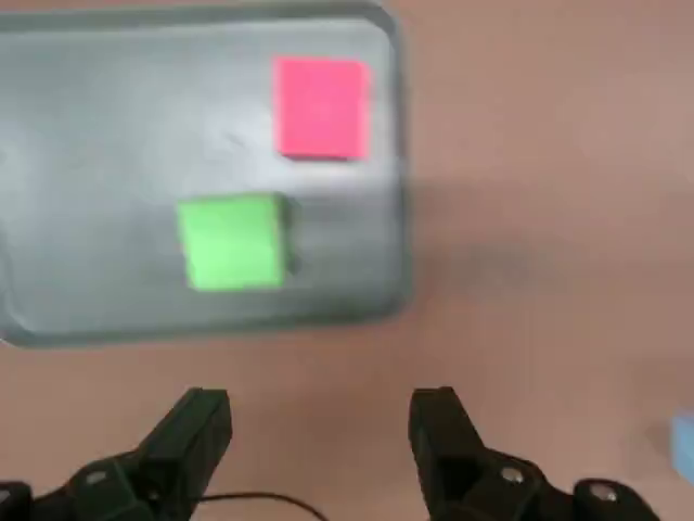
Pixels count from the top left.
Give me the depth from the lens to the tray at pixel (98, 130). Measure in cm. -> 32.2 centimeters
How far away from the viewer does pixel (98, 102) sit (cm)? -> 31.7 centimeters
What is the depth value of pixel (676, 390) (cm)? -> 41.7 centimeters
